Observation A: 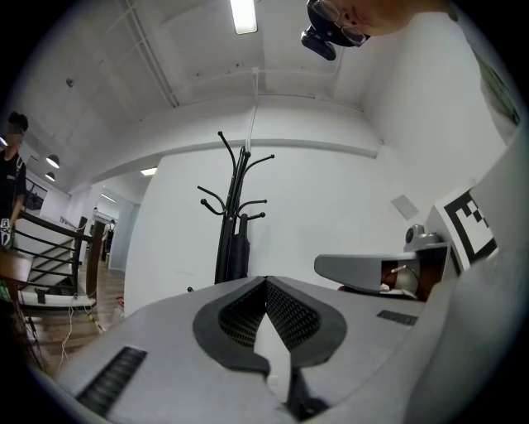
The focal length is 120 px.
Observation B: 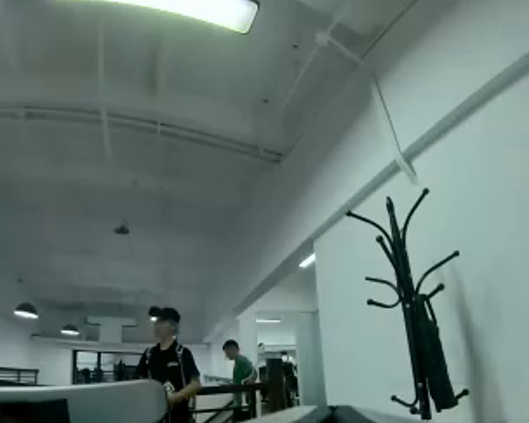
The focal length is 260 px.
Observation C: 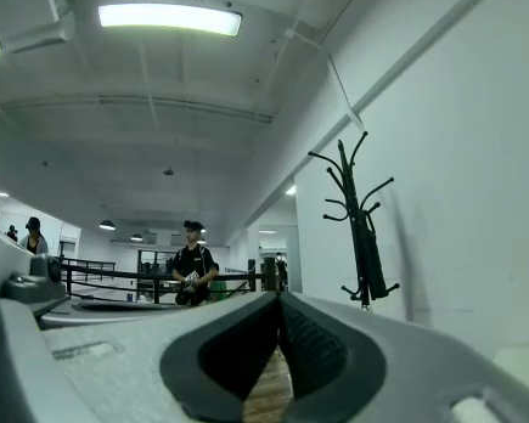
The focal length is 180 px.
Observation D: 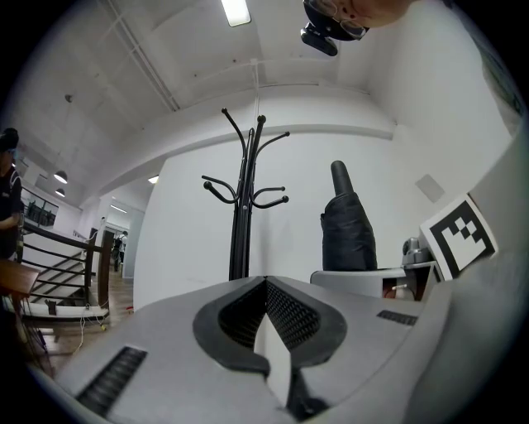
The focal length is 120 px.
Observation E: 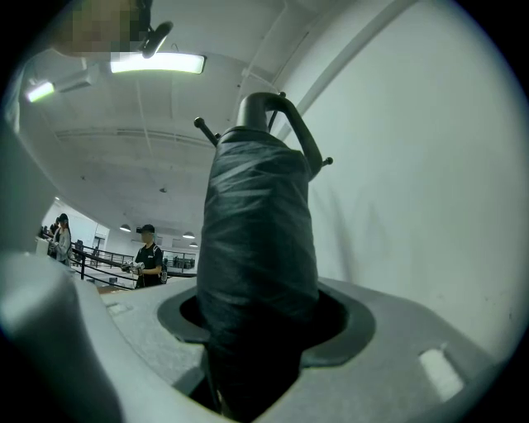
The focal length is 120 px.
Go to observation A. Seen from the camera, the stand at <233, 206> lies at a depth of 49.3cm.
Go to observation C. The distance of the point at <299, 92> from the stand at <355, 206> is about 193.4cm.
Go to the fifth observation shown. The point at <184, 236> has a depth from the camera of 586.1cm.
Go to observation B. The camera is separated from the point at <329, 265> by 191.5cm.
